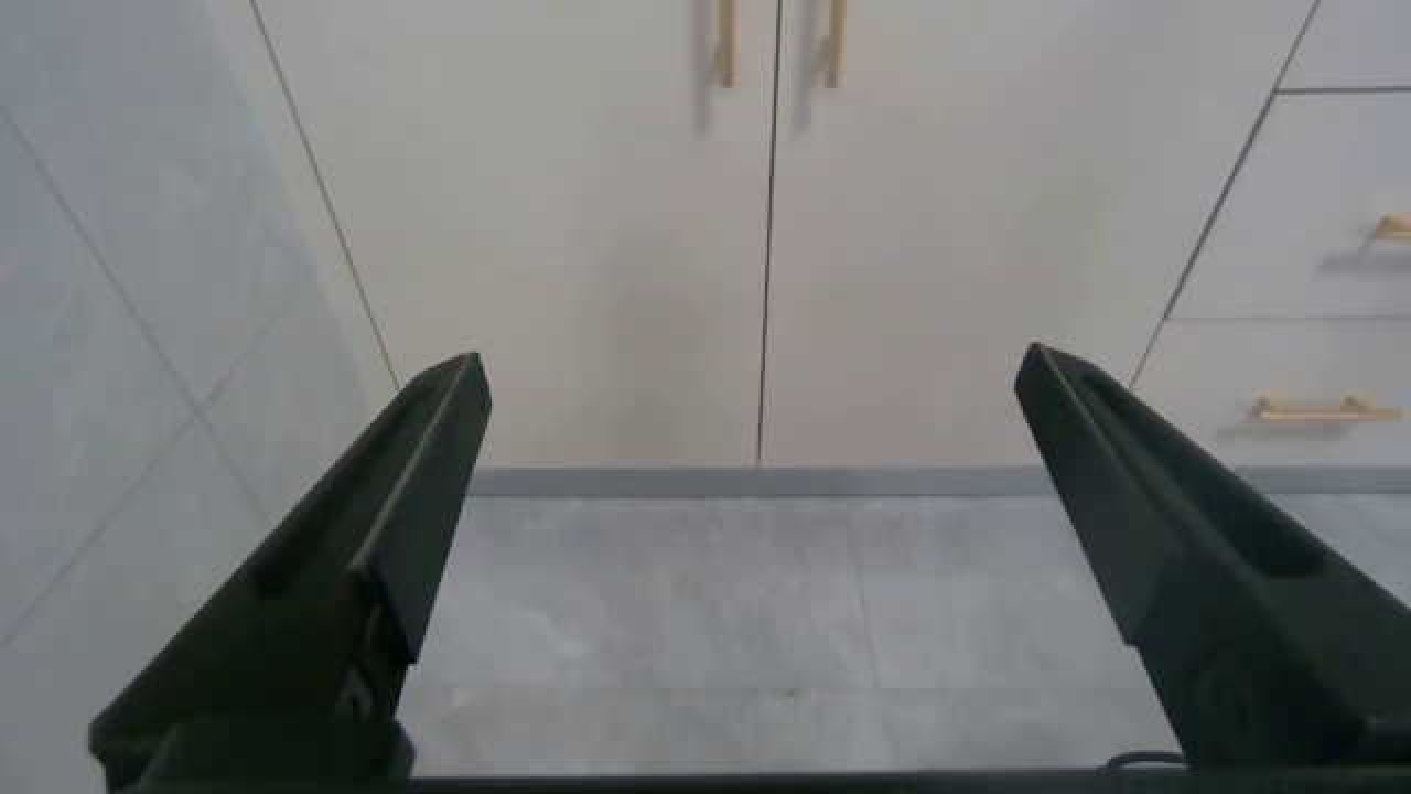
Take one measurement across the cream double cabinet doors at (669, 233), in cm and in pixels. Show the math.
True size ≈ 80.7 cm
Opposite edges: (345, 233), (1200, 233)
Size in pixels = 1200 − 345 = 855 px
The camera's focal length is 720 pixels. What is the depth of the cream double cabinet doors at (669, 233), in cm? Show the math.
Depth = focal length × true size ÷ size in pixels = 720 × 80.7 ÷ 855 = 68.0 cm
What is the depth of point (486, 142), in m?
0.623
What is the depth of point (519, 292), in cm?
72.7
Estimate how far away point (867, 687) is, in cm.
80.0
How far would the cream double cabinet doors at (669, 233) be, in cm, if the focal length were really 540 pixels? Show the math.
Depth = focal length × true size ÷ size in pixels = 540 × 80.7 ÷ 855 = 51.0 cm
